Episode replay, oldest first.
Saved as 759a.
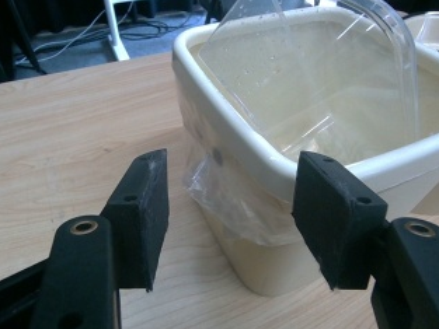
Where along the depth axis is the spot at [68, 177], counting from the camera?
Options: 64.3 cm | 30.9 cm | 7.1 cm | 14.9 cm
30.9 cm
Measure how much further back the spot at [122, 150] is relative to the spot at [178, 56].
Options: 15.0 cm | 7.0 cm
15.0 cm
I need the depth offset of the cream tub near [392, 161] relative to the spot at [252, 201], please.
-2.3 cm
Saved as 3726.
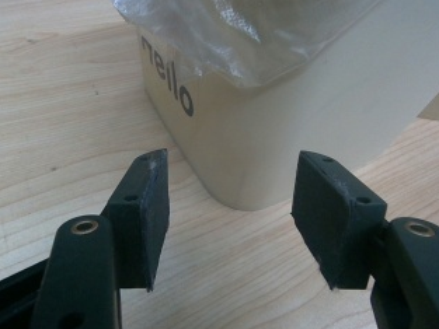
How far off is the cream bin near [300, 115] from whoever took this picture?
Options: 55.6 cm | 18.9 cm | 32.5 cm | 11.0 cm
11.0 cm
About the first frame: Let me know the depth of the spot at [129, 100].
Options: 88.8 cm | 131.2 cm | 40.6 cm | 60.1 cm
40.6 cm
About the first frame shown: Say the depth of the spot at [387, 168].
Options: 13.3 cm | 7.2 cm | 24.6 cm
13.3 cm
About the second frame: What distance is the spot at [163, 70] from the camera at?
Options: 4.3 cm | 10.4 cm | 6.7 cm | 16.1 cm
16.1 cm
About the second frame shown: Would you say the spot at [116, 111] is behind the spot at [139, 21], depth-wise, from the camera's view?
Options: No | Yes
Yes
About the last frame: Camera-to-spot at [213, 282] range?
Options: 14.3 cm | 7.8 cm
14.3 cm
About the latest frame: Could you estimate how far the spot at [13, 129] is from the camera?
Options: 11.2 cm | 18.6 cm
18.6 cm
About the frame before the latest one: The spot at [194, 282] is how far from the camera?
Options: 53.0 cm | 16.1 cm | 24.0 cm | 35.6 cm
24.0 cm
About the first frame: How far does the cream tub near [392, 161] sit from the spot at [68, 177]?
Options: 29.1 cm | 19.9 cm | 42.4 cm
29.1 cm
